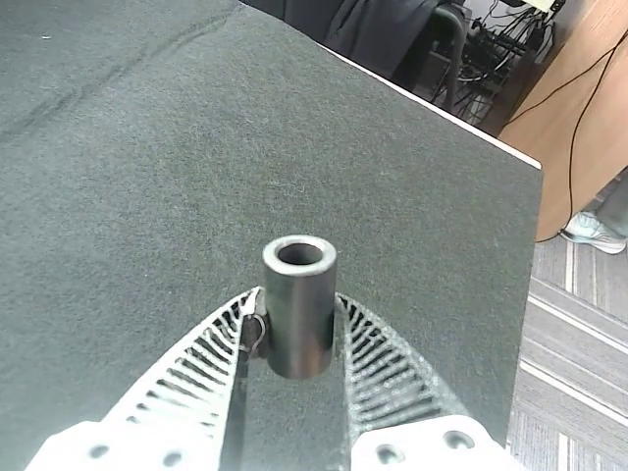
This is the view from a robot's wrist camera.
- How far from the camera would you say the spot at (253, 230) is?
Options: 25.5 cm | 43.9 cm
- 25.5 cm
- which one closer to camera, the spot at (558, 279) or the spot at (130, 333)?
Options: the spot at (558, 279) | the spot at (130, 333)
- the spot at (130, 333)
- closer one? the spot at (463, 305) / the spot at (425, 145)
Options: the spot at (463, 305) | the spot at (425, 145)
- the spot at (463, 305)
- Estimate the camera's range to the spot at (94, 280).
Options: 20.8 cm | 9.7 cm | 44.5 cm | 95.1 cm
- 20.8 cm
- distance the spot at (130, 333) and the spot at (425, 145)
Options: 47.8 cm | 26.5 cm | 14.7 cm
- 26.5 cm
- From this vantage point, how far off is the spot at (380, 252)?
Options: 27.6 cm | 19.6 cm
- 27.6 cm
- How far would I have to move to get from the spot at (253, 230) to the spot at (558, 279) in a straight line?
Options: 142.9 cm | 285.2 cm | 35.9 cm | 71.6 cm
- 142.9 cm
